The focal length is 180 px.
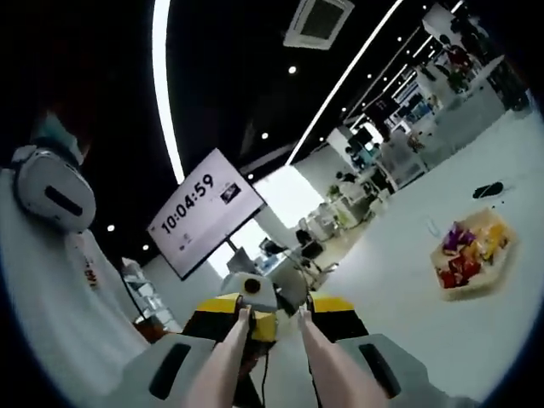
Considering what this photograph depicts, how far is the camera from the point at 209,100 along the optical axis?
2.20m

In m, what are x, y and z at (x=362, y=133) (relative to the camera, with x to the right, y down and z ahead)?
(1.929, -1.534, 3.302)

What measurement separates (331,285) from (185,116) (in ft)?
8.65

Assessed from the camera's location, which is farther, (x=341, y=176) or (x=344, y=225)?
(x=341, y=176)

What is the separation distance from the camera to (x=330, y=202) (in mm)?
4313

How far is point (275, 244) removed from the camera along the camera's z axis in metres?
4.65

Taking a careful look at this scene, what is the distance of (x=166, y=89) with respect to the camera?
45.70 inches

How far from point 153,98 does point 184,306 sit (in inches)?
151.86

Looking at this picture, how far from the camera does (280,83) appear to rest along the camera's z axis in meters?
2.74

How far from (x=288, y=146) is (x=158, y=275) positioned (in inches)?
190.23

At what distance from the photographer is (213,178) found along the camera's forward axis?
30.77 inches

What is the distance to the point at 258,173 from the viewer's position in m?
5.57

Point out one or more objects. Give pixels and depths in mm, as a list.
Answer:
- wall screen [206, 211]: 787 mm

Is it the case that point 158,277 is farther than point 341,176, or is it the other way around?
point 341,176

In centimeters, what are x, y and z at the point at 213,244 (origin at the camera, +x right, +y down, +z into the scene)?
(-27.0, 18.3, 78.9)

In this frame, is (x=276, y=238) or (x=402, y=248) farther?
(x=276, y=238)

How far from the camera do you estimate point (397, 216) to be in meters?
0.67

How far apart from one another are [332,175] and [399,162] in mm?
4439
